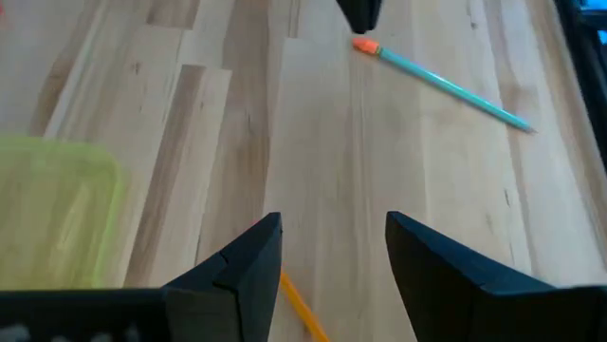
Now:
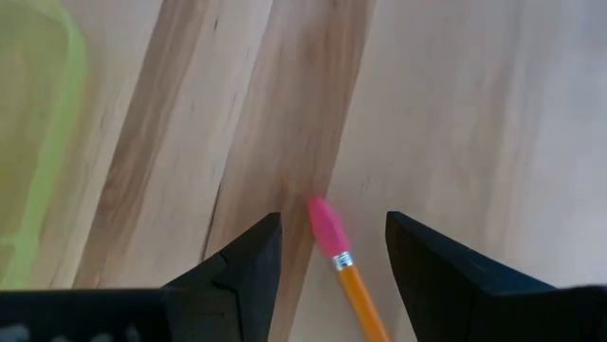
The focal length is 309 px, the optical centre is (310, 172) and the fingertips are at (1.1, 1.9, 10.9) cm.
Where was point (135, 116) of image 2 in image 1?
[149, 205]
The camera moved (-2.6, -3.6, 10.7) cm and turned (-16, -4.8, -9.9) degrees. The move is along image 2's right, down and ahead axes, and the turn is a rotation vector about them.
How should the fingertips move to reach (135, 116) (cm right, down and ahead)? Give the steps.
Same point in image 1: (149, 205)
Lens distortion: small
Corrected for the turn = (149, 205) rotated by (16, 4.8, 9.9) degrees = (182, 93)
Parallax in x = 182 - 135 = 47 px
Pixels from centre = 182 - 310 = -128 px
Depth = (focal length × move right - pixels from centre × move ahead) / parallax = (309 × (-2.6) - (-128) × 10.7) / 47 = (-803.4 - (-1369.6)) / 47 = 566.2 / 47 = 12.0 cm
Right of the camera = (x - centre x) × depth / focal length = (135 - 310) × 12.0 / 309 = -6.8 cm
Down from the camera = (y - centre y) × depth / focal length = (116 - 172) × 12.0 / 309 = -2.2 cm
Offset = (right, down, depth) - fingertips = (-6.8, -2.2, 12.0) - (1.1, 1.9, 10.9) = (-7.9, -4.1, 1.1) cm
Between the fingers? no
